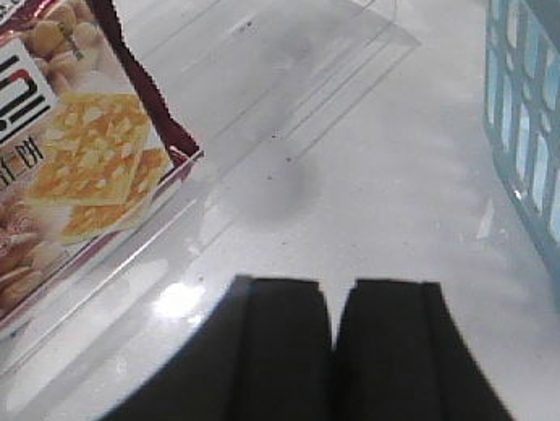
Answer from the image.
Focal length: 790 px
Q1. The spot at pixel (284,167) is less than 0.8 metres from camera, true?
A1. Yes

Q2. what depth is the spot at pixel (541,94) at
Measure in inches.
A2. Roughly 12.5 inches.

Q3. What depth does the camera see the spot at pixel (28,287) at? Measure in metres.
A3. 0.374 metres or so.

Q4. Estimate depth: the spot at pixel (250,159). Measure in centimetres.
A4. I'd estimate 44.4 centimetres.

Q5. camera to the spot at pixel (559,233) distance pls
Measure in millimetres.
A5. 355 millimetres, roughly.

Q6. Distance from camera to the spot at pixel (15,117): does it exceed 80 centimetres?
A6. No

